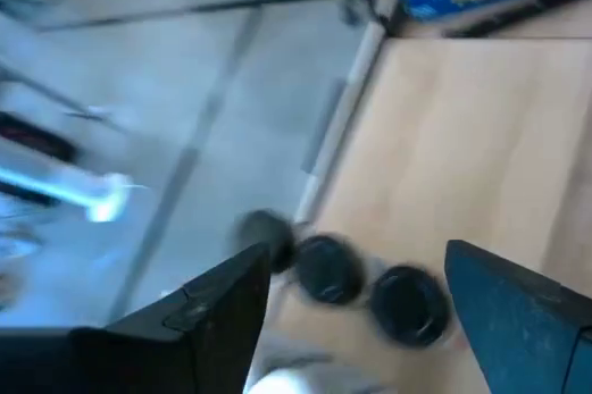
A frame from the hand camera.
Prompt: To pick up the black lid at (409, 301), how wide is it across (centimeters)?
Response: 4.2 centimeters

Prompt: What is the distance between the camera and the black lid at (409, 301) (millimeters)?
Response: 188 millimeters

